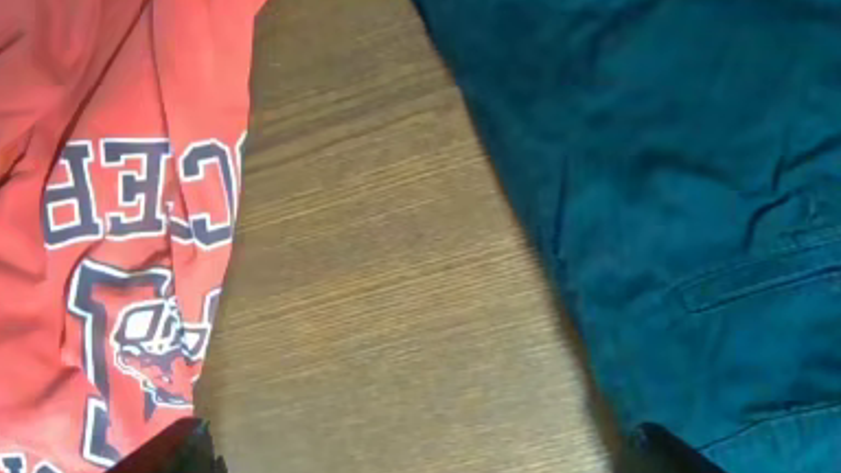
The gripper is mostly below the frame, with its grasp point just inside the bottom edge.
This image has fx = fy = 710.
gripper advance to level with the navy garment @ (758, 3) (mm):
249
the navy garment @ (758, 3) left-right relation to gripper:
right
